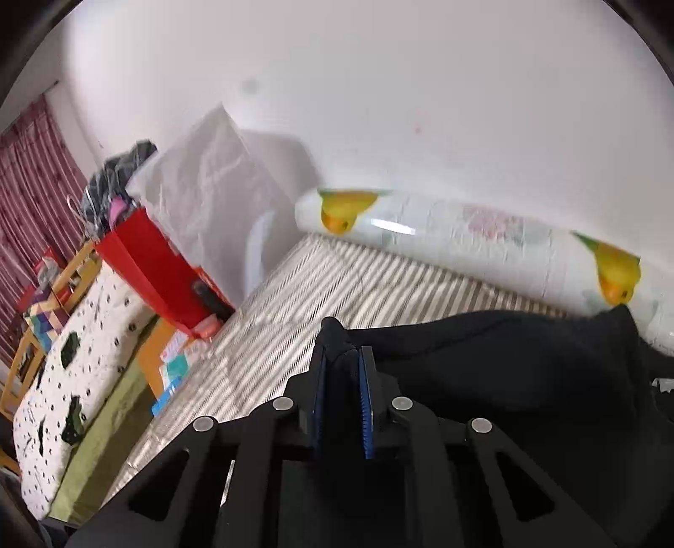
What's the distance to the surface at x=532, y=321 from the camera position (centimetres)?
13.1
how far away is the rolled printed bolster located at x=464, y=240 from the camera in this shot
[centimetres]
17.6
